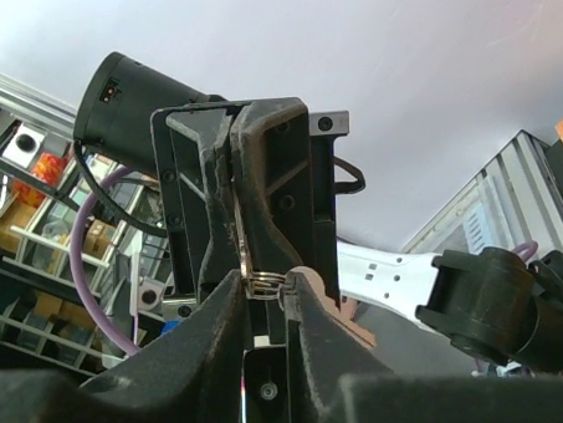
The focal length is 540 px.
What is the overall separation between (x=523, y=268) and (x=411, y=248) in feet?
1.292

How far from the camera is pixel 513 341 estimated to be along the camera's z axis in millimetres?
419

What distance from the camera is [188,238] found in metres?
0.218

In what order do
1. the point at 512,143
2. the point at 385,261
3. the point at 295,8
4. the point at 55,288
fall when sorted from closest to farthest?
1. the point at 385,261
2. the point at 295,8
3. the point at 512,143
4. the point at 55,288

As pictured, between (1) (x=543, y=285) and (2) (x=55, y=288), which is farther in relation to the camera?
(2) (x=55, y=288)

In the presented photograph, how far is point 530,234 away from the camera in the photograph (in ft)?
1.959

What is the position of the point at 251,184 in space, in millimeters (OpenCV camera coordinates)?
(-9, -8, 157)

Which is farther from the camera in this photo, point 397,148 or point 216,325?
point 397,148

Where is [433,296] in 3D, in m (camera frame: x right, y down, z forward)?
(0.128, 0.072, 0.448)

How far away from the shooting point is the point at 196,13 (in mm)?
640

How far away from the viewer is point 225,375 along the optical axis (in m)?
0.095

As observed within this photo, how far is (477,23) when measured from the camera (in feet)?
2.004

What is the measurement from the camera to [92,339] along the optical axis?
480.2cm

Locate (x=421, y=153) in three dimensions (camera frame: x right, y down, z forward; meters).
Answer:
(0.194, -0.079, 0.734)

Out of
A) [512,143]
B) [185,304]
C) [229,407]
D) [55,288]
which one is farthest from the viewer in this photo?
[55,288]

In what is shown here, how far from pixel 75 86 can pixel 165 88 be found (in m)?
0.503

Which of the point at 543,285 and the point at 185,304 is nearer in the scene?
the point at 185,304

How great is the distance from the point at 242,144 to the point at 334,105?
56.1 cm

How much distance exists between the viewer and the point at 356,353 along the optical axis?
88mm

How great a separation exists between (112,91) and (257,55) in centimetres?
41.7

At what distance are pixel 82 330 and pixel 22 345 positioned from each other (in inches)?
20.93

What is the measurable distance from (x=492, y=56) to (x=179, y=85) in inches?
18.72

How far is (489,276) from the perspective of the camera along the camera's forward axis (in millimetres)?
423
